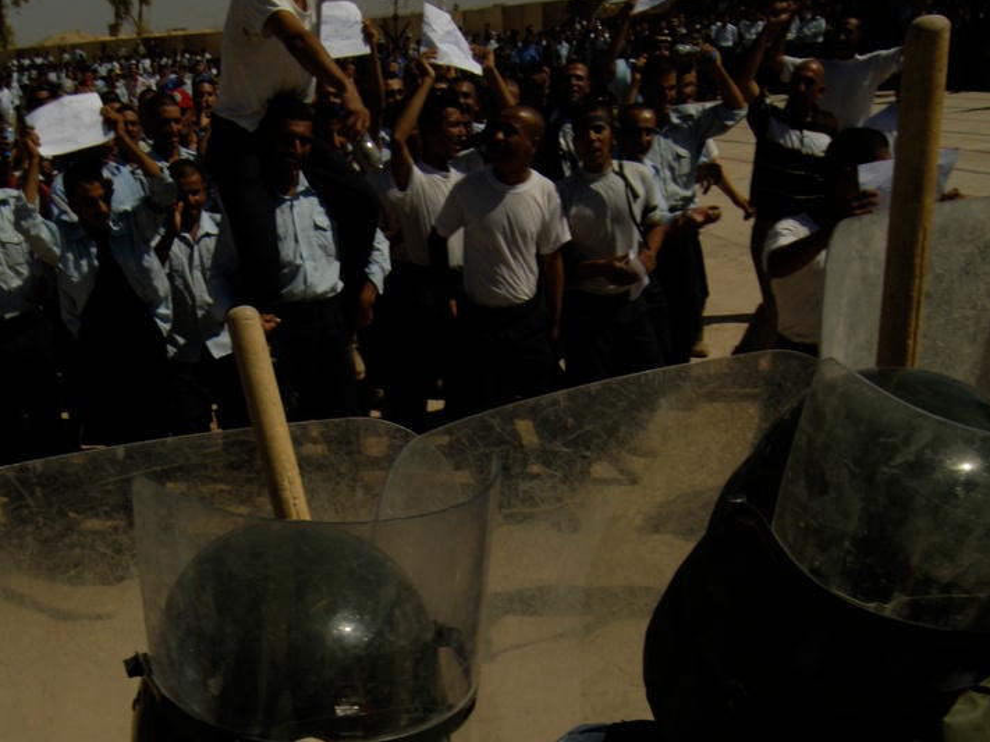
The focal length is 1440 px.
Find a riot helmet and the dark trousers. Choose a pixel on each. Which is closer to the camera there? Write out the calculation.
Riot helmet: pixel (266, 692), depth ≈ 102.9 cm
Dark trousers: pixel (263, 203), depth ≈ 345.9 cm
Comparison: 102.9 < 345.9
Answer: riot helmet
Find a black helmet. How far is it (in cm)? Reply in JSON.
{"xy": [308, 642], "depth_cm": 102.0}
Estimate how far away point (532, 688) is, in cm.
160.7
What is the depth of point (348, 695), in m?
1.026
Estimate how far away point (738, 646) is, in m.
1.102
